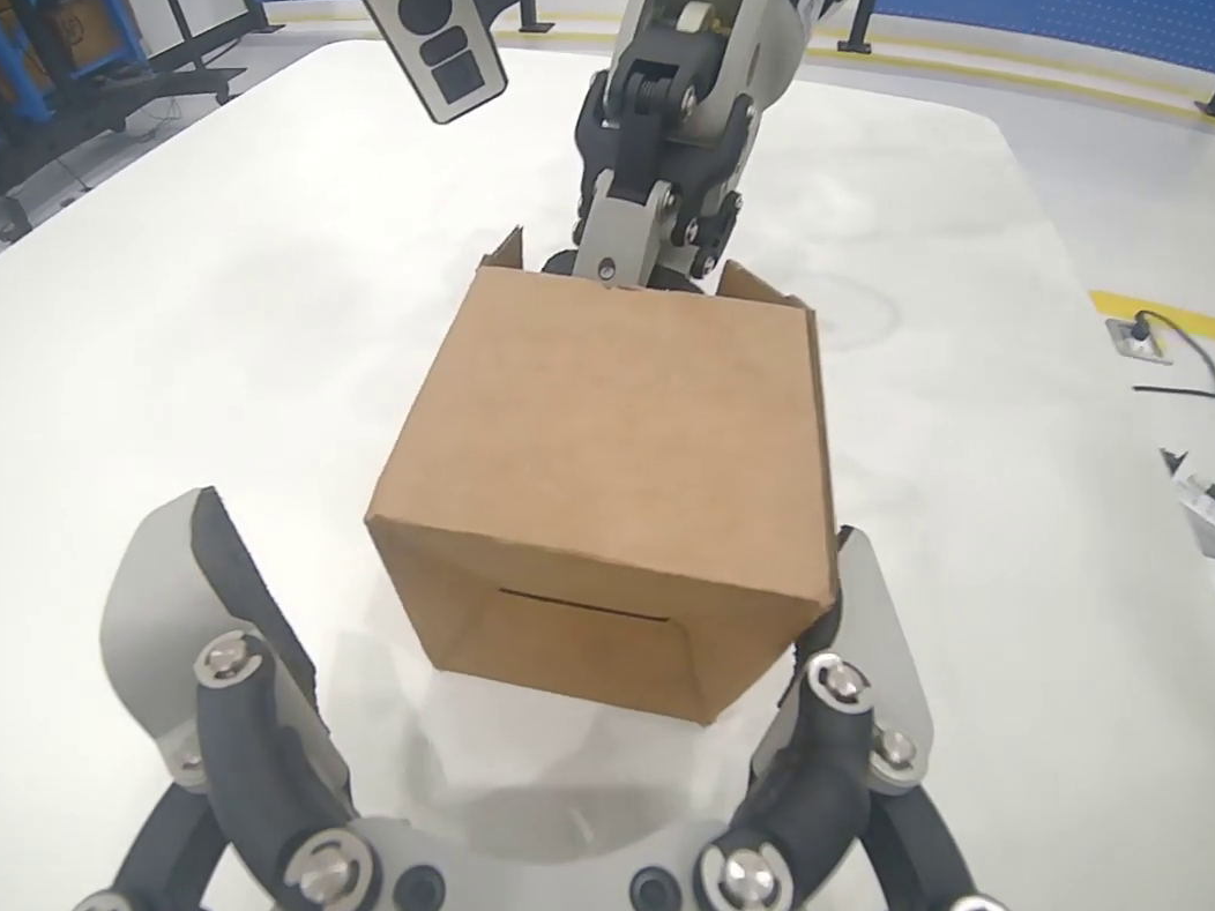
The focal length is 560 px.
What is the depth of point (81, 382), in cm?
23.7
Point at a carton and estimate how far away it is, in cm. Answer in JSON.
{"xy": [612, 486], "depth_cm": 10.0}
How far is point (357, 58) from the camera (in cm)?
48.2
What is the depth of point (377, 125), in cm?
39.2
